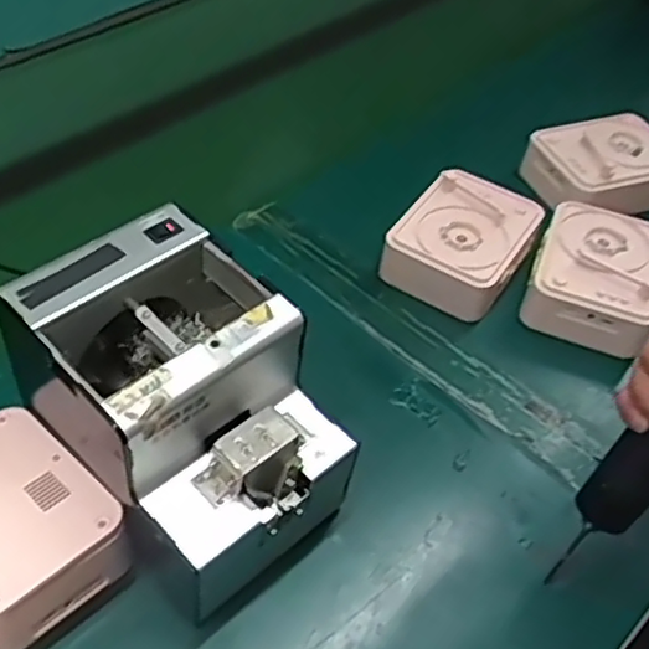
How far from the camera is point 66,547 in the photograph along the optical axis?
41.2 centimetres

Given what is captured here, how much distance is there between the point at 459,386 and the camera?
1.963 ft

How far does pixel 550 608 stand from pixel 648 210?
1.422ft

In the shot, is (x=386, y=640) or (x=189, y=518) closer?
(x=189, y=518)

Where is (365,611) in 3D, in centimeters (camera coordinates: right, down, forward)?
(2.5, 17.7, 47.5)

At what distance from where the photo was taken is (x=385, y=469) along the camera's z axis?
54.2 centimetres

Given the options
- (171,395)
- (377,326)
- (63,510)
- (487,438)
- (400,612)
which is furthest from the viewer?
(377,326)

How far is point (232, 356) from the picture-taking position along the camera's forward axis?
41.0 cm

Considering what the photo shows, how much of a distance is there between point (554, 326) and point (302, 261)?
214 millimetres

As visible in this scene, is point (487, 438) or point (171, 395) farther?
point (487, 438)

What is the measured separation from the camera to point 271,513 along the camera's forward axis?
43.0 centimetres

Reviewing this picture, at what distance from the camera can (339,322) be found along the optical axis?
63.0cm

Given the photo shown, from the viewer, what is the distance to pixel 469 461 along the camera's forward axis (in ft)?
1.822

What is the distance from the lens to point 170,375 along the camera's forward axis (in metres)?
0.394

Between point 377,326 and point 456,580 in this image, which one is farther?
point 377,326

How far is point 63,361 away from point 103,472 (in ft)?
0.272

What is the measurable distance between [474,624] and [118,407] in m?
0.264

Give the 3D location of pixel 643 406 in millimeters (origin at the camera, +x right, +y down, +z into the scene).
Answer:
(168, 44, 421)

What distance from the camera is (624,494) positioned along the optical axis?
0.449m

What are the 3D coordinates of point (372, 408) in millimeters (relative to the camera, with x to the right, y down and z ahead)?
(35, 63, 579)

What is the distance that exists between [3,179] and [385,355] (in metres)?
0.907

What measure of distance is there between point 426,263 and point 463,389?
0.106m

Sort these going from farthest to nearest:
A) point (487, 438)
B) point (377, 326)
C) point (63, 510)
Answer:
1. point (377, 326)
2. point (487, 438)
3. point (63, 510)
